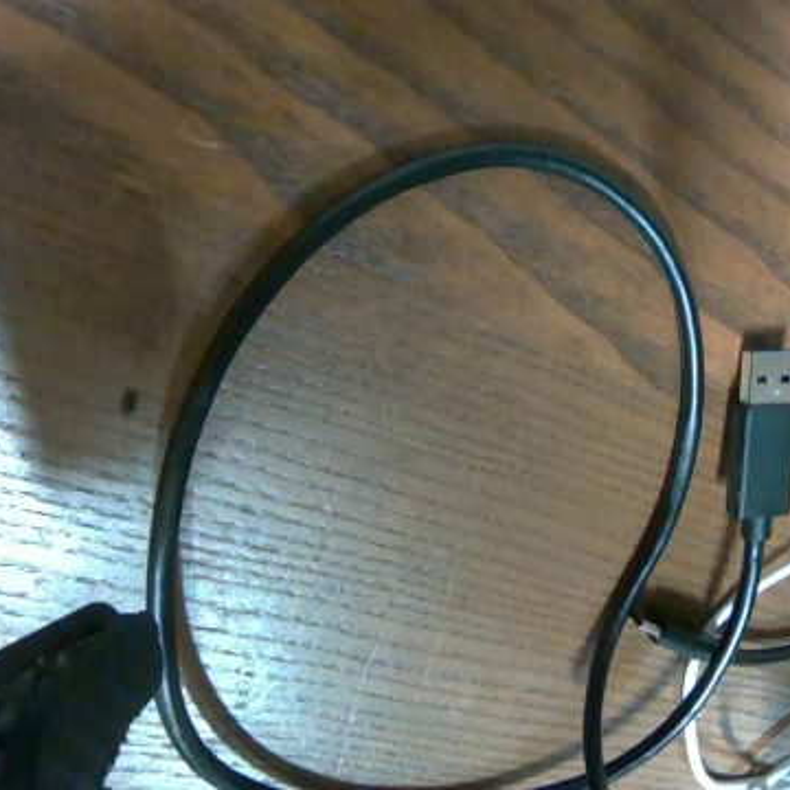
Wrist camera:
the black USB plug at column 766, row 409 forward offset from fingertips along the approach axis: 7.6 centimetres
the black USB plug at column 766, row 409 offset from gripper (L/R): Right 6.5 centimetres
